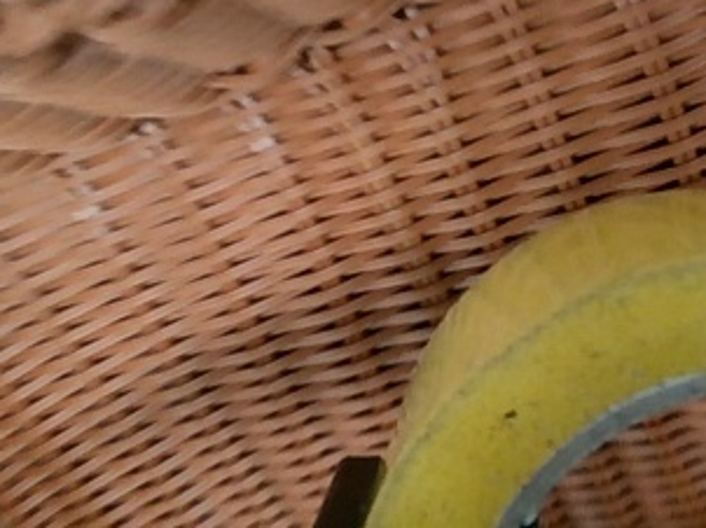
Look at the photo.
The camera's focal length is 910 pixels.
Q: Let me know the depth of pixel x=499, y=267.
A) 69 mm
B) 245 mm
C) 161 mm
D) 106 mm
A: C
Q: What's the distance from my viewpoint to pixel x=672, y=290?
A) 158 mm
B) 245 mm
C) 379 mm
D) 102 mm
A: D
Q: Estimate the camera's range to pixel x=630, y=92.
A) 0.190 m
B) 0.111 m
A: A
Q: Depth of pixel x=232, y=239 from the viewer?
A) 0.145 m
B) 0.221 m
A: B
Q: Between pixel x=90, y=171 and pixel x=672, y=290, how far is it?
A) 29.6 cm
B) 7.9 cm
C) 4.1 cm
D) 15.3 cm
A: D
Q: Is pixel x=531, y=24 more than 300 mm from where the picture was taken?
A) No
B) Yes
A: A
